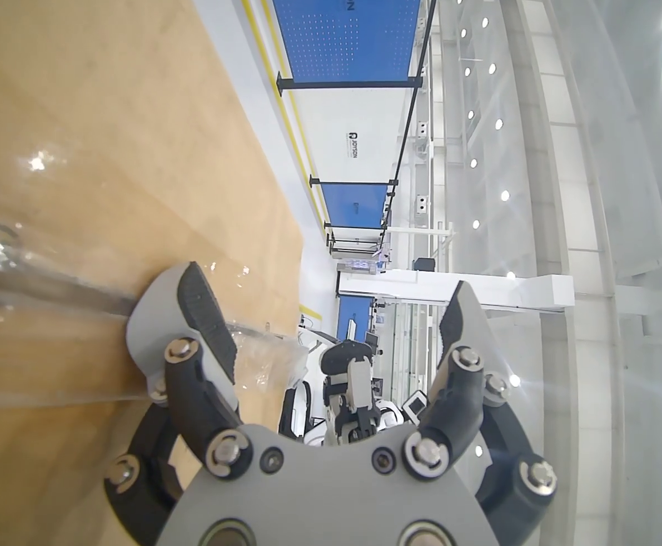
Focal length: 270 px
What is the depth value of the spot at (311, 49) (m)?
Roughly 1.885 m.

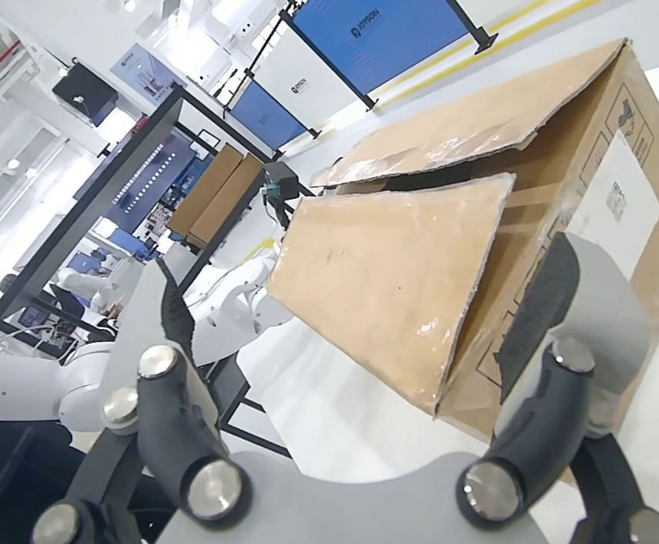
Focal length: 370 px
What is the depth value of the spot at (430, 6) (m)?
Roughly 2.106 m.

